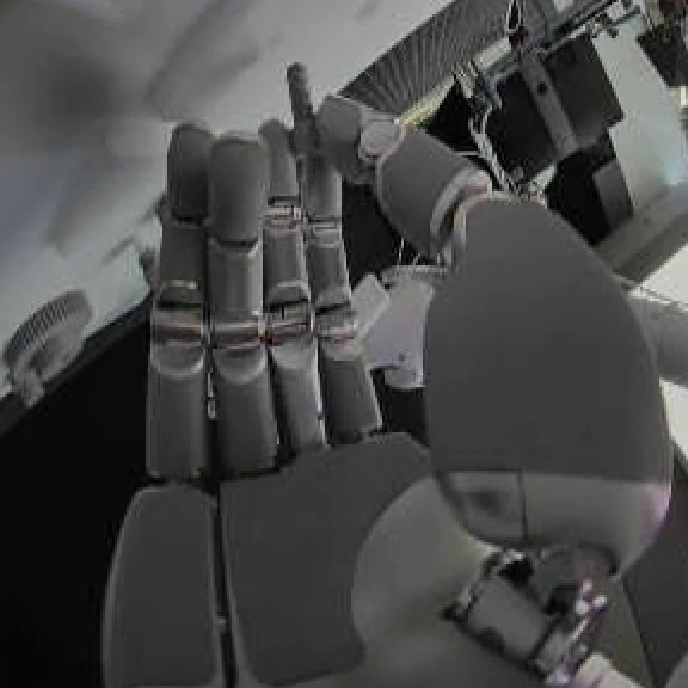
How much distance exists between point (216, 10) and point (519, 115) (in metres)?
1.307

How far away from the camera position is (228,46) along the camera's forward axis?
0.082 metres

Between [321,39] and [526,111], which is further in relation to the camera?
[526,111]

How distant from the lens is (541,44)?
2.637ft

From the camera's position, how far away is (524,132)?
0.985 metres

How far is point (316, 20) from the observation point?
99 mm

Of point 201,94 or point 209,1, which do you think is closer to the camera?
point 209,1

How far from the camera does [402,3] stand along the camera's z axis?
0.129 meters

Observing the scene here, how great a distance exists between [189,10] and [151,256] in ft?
0.439

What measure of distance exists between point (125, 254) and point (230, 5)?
6.05 inches

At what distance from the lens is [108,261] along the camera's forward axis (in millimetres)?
163

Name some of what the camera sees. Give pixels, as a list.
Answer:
- thin dark pin [297,111]

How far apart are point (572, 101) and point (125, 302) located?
1400 millimetres

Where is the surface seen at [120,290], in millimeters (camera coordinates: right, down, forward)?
(-183, -25, 228)

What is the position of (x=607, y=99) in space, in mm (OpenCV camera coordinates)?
(1006, -698, 784)

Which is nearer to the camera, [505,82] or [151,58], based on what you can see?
[151,58]

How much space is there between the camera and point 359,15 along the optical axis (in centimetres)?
11.7

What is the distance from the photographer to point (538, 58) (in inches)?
32.68
